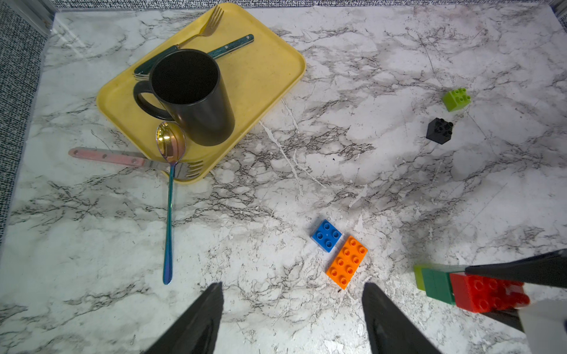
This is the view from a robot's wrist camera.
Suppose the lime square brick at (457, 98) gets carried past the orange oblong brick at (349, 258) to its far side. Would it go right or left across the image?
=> left
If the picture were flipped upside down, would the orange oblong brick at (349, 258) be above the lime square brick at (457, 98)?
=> yes
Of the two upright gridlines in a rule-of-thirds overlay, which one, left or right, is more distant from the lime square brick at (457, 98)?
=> left
